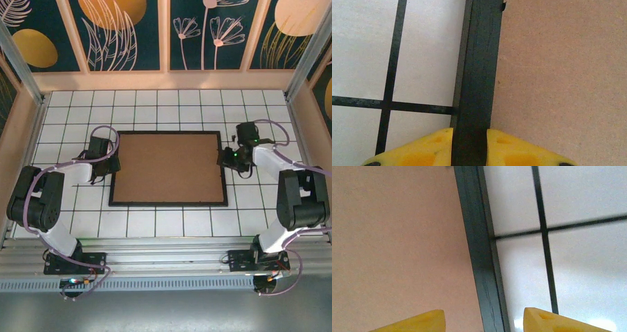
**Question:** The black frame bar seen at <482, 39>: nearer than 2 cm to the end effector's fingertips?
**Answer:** no

